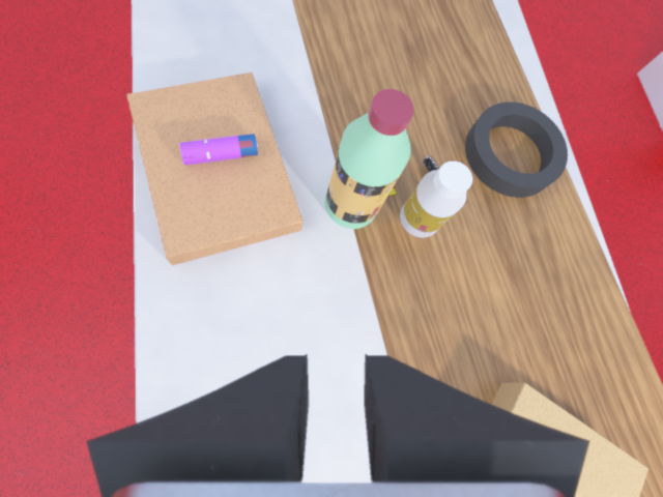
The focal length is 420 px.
Q: please estimate depth for the battery at x=219, y=149
(in meters) Tell me briefly.
A: About 0.396 m.
Q: Along the viewing direction, how far away is the box at x=218, y=188? (in meters) Tell me briefly.
A: About 0.404 m.
Q: Does the point at x=130, y=204 or the point at x=239, y=327 sit farther from the camera? Answer in a sentence.
A: The point at x=130, y=204, it's more distant.
Q: please estimate depth for the bottle at x=436, y=199
(in meters) Tell me briefly.
A: Maybe 0.377 m.
Q: Please tell me the depth of the point at x=35, y=409 as seen from the camera. (in meters) Tell me briefly.
A: 1.055 m or so.
Q: What distance separates the point at x=651, y=206 from the camera? (in meters) Tell me briefly.
A: Depth: 1.509 m.
Q: Give the depth of the point at x=151, y=270 relative to the camera. (in meters) Answer in a sentence.
A: The depth is 0.396 m.
Q: Tell me if the point at x=570, y=418 is beyond 0.17 m from the camera. Answer yes or no.
A: Yes
